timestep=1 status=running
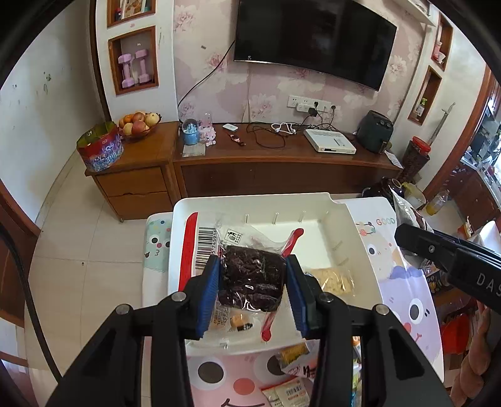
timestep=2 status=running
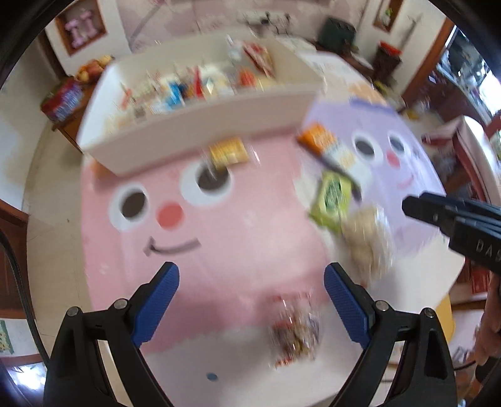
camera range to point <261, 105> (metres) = 0.194
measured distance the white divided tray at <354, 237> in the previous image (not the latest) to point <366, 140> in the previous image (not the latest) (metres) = 1.312
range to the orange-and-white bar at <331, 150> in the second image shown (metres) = 0.235
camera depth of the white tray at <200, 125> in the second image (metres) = 0.195
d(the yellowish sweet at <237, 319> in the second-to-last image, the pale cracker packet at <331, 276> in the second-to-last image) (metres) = 0.176
